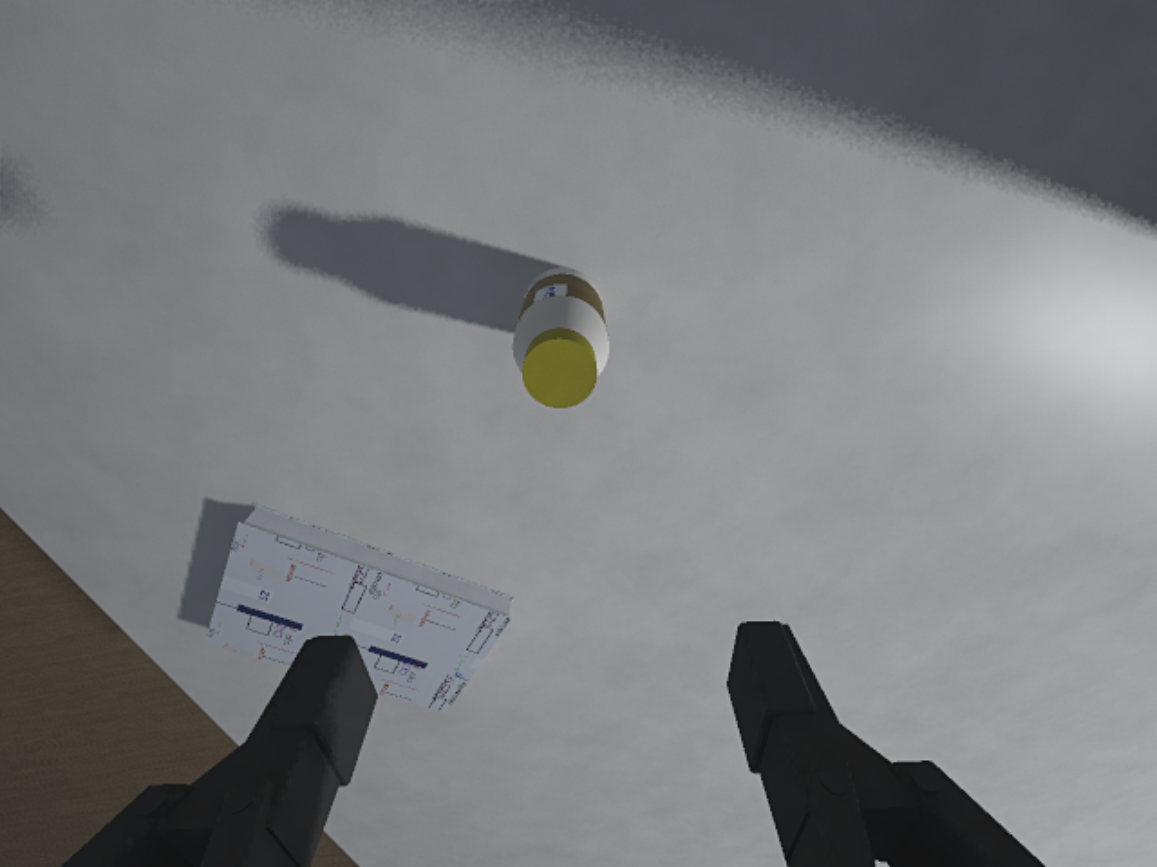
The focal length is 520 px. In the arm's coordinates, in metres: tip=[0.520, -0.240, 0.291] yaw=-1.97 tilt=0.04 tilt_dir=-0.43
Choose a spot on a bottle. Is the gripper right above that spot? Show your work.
Bottle: at (561, 338)
Going straight down, the gripper lands at: (562, 348)
Offset right in the image ~ 0.003 m
Offset up in the image ~ 0.038 m
Image right, in the arm's axes = (cos(yaw), sin(yaw)) = (cos(-1.97), sin(-1.97)) = (-0.389, -0.921)
Image up, in the arm's axes = (-sin(yaw), cos(yaw)) = (0.921, -0.389)
Move = offset right * image right + offset up * image up = 0.003 * (-0.389, -0.921) + 0.038 * (0.921, -0.389) = (0.034, -0.018) m
Goal = tip + move = (0.520, -0.240) + (0.034, -0.018) = (0.554, -0.258) m
Distance to move = sqrt(0.034**2 + (-0.018)**2) = 0.038 m
Lined up (within 0.02 m)? 0.038 >= 0.02, so no
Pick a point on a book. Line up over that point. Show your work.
Book: at (358, 596)
Going straight down, the gripper lands at: (562, 348)
Offset right in the image ~ -0.154 m
Offset up in the image ~ -0.173 m
Image right, in the arm's axes = (cos(yaw), sin(yaw)) = (cos(-1.97), sin(-1.97)) = (-0.389, -0.921)
Image up, in the arm's axes = (-sin(yaw), cos(yaw)) = (0.921, -0.389)
Move = offset right * image right + offset up * image up = -0.154 * (-0.389, -0.921) + (-0.173) * (0.921, -0.389) = (-0.099, 0.209) m
Goal = tip + move = (0.520, -0.240) + (-0.099, 0.209) = (0.421, -0.031) m
Distance to move = sqrt((-0.099)**2 + 0.209**2) = 0.231 m
Already lined up (within 0.02 m)? 0.231 >= 0.02, so no
